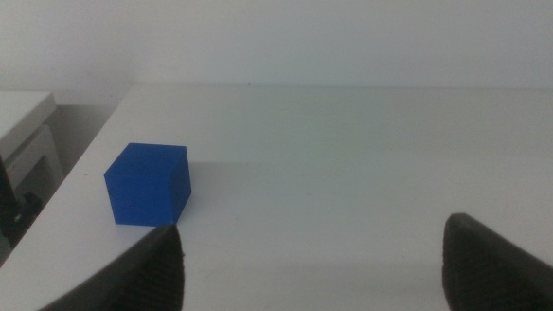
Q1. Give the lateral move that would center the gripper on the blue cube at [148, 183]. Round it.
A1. 13 cm left

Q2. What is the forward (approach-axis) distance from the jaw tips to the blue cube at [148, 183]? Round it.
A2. ~21 cm

